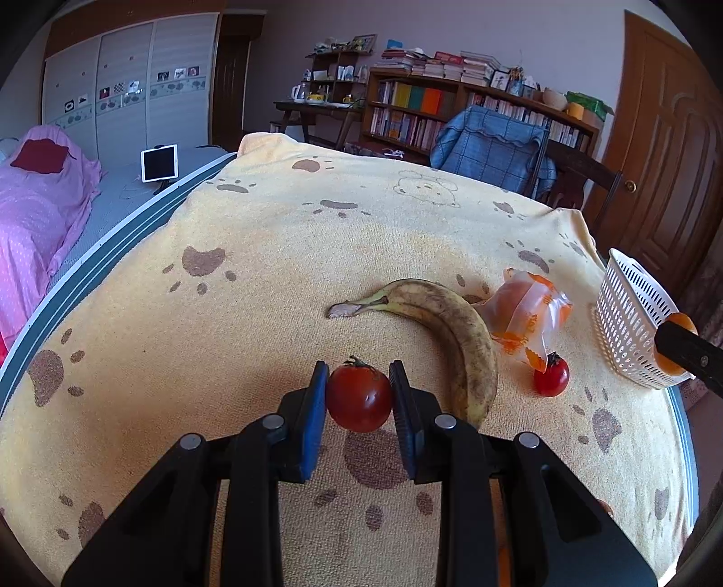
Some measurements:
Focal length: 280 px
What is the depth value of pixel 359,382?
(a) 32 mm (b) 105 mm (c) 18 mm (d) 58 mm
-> b
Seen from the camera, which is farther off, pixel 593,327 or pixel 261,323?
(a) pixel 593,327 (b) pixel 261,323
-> a
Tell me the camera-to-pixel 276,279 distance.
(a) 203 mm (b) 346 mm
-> a
